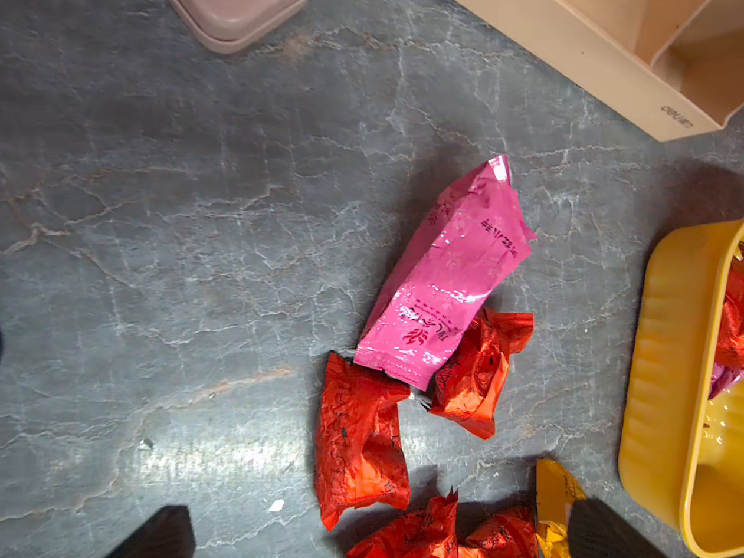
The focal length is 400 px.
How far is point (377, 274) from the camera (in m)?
0.24
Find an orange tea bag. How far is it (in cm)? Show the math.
Location: (470, 378)
Edges: (457, 422), (499, 312)
Size in the image = √((499 − 457)² + (422 − 312)²) = 118 px
Real size ≈ 7.0 cm
Depth = focal length × real size ÷ size in the image = 400 × 7.0 ÷ 118 = 23.7 cm
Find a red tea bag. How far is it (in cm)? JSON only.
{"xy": [360, 459], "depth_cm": 21.4}
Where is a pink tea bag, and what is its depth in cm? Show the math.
Location: (466, 248)
Edges: (373, 368), (512, 189)
Size in the image = √((512 − 373)² + (368 − 189)²) = 227 px
Real size ≈ 12.4 cm
Depth = focal length × real size ÷ size in the image = 400 × 12.4 ÷ 227 = 21.9 cm
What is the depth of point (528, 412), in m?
0.30
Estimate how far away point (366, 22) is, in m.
0.23
